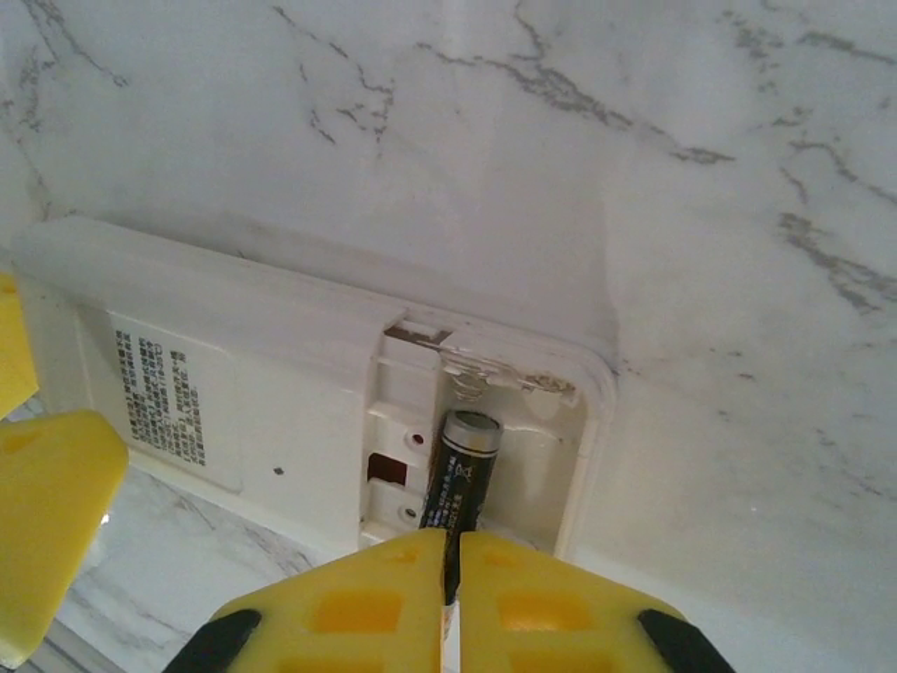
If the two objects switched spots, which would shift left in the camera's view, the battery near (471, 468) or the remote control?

the battery

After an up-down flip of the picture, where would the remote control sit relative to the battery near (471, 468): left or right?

left

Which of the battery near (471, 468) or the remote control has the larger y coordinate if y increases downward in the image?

the battery

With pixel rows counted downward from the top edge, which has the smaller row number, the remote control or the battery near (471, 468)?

the remote control

